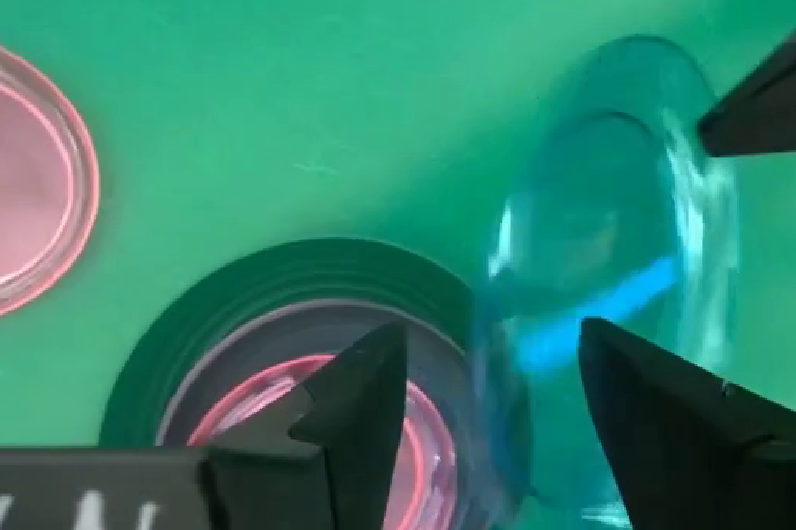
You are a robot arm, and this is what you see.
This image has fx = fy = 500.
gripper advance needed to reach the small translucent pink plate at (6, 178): 7 inches
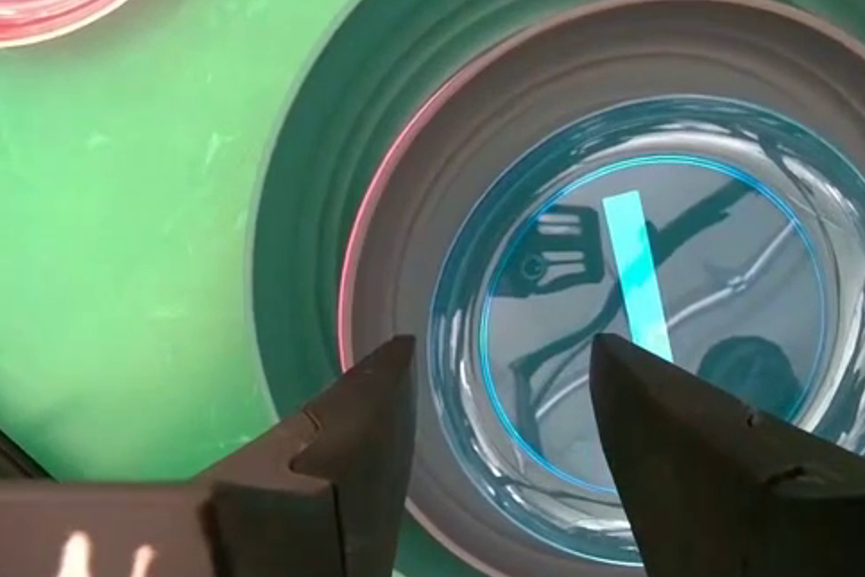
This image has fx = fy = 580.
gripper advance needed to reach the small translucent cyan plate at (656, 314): 3 inches
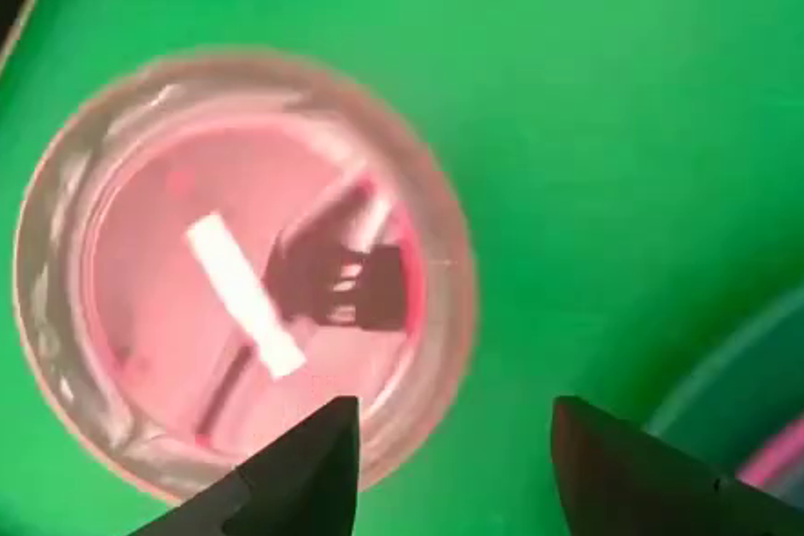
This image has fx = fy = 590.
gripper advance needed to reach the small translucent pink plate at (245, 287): 4 inches
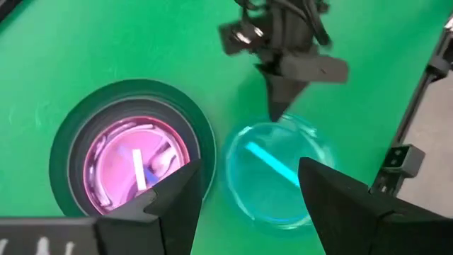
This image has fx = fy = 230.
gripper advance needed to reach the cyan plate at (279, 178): 9 inches
